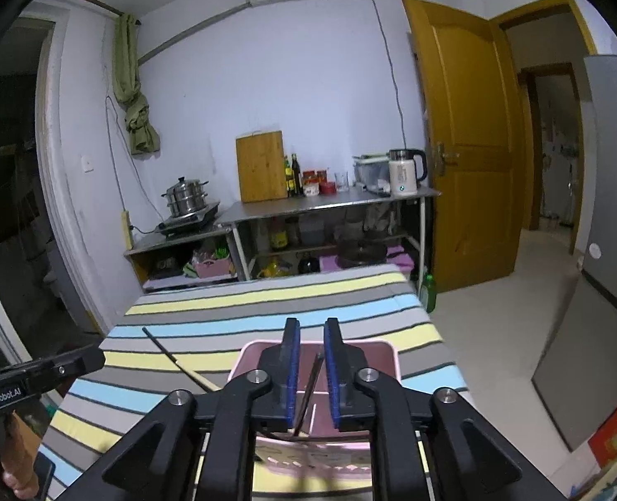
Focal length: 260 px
the spot at column 181, row 181 observed depth: 132 centimetres
depth reading for the spot at column 105, row 266: 109 centimetres
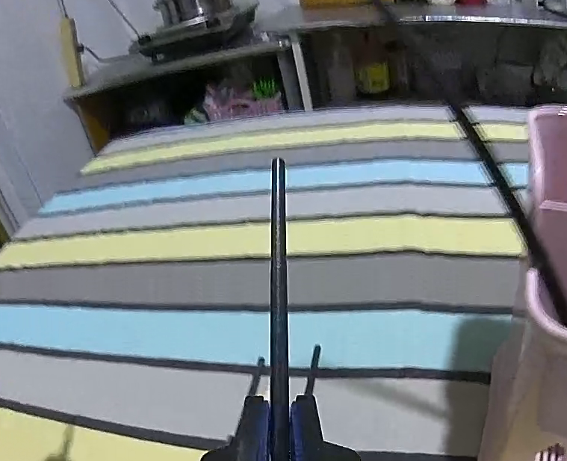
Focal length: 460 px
the spot at column 306, row 33 observed depth: 124 centimetres
depth reading for the spot at column 220, row 174: 49 centimetres
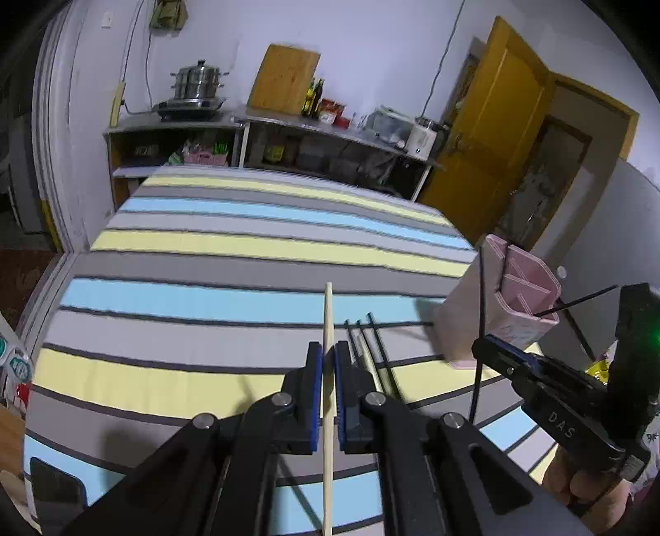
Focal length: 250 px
the spot at column 408, row 92 observed depth: 127 centimetres
depth reading for the spot at column 441, row 130: 111 centimetres
